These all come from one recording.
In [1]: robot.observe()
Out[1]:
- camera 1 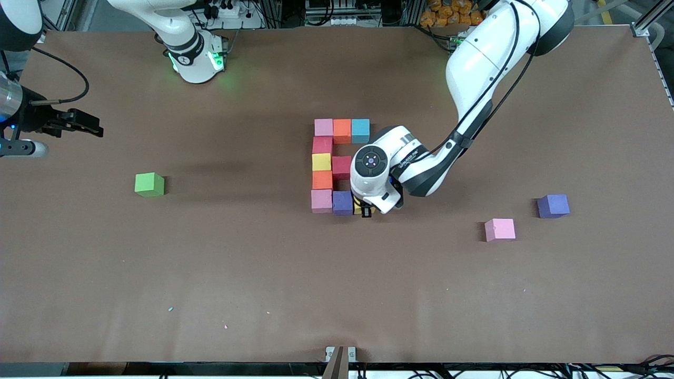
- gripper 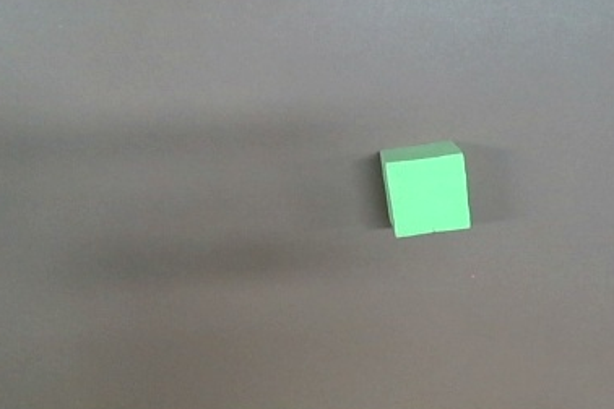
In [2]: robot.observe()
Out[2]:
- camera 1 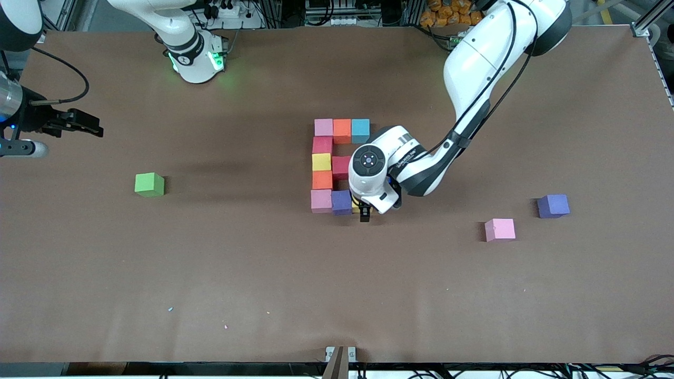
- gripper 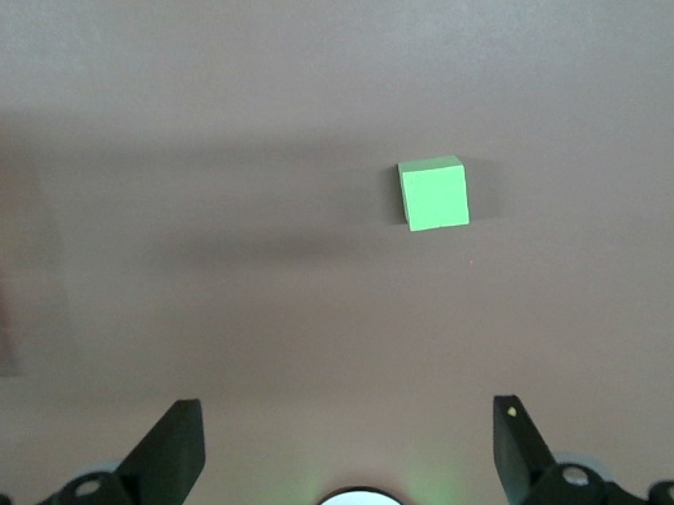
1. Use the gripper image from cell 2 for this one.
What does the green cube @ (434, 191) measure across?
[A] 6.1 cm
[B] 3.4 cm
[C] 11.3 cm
A
